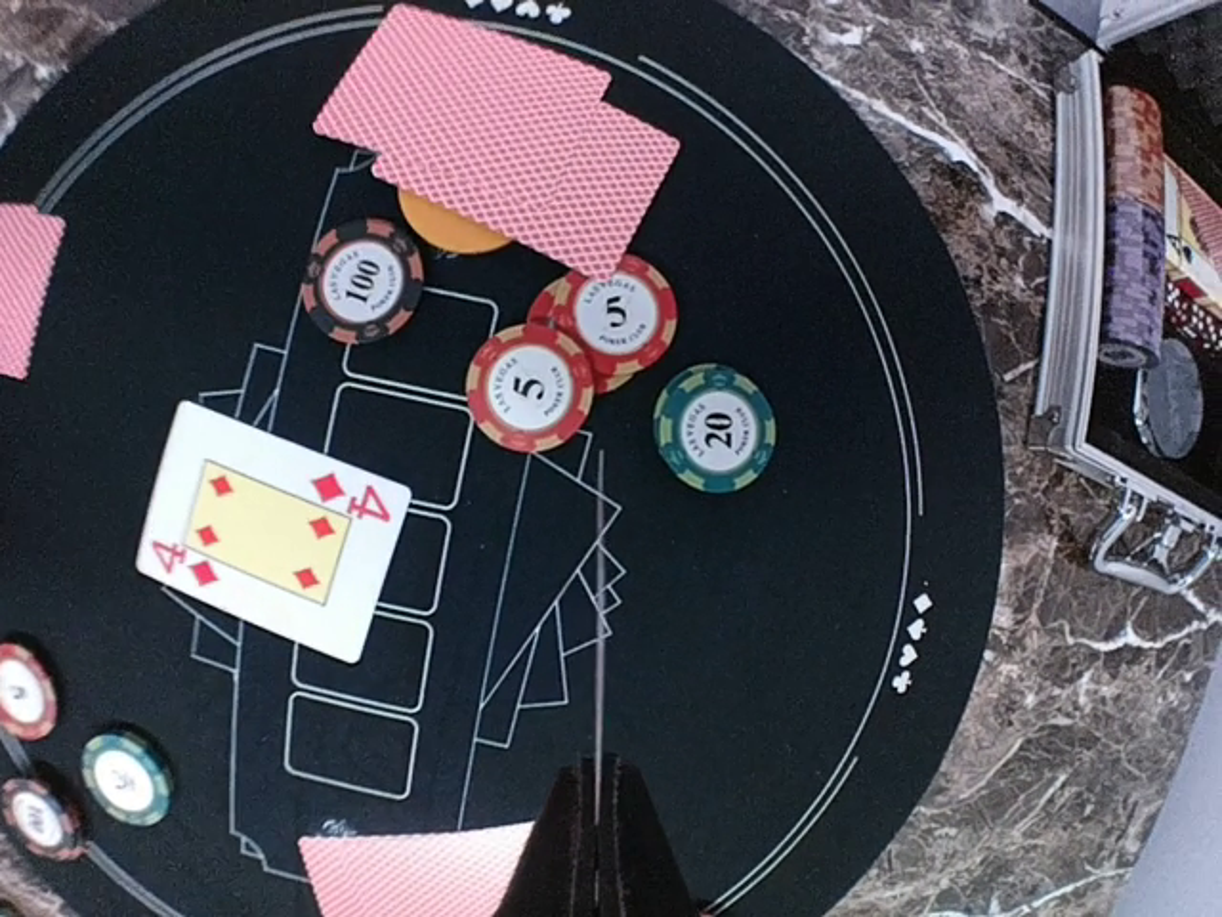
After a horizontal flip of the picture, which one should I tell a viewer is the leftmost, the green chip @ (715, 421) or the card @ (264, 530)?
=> The green chip
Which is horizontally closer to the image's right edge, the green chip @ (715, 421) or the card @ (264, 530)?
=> The green chip
